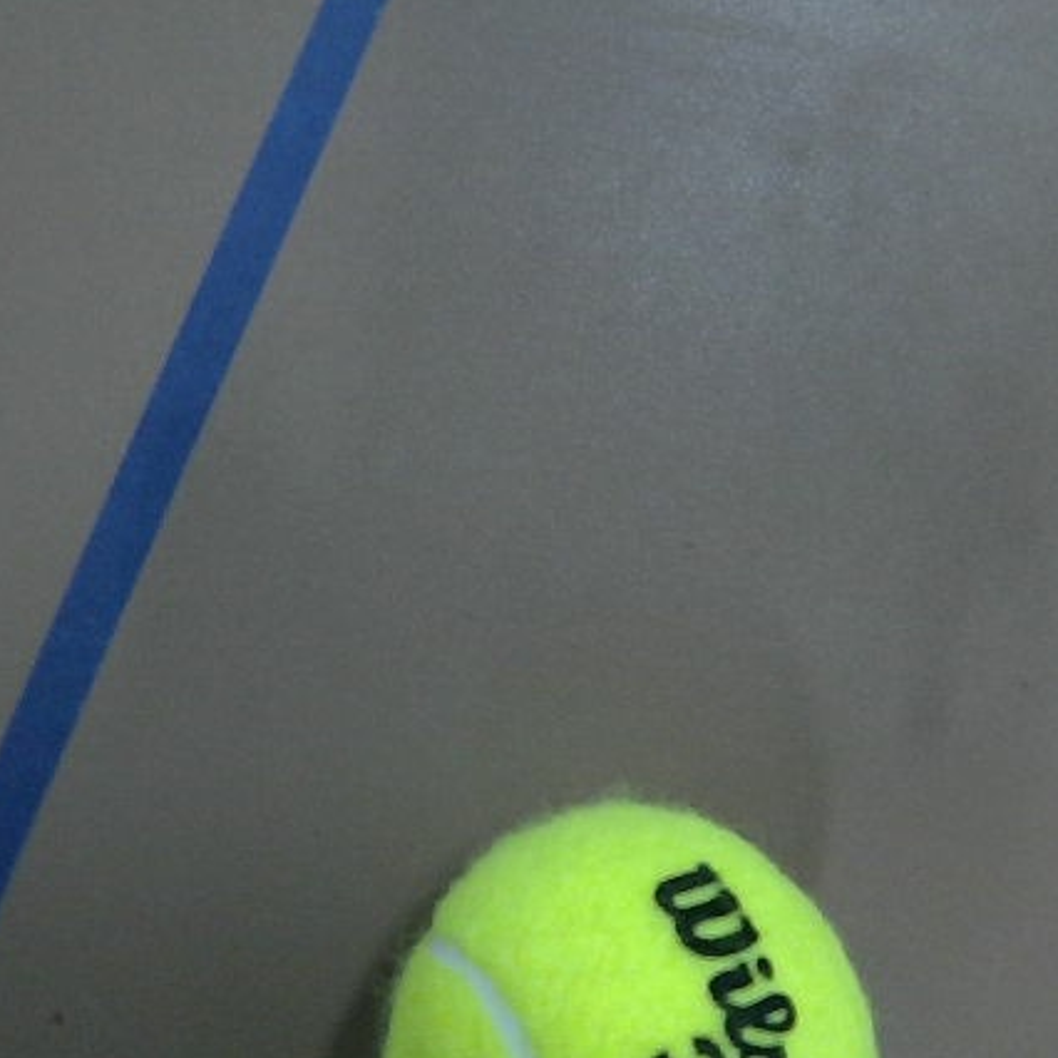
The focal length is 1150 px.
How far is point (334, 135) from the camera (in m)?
0.198
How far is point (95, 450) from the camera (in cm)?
19.3
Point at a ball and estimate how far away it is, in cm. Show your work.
Pixel: (624, 947)
Opposite edges: (420, 942), (840, 942)
Size in the image = 840 - 420 = 420 px
Real size: about 5.7 cm
Depth = focal length * real size / size in the image = 1150 * 5.7 / 420 = 15.6 cm
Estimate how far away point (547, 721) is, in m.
0.198
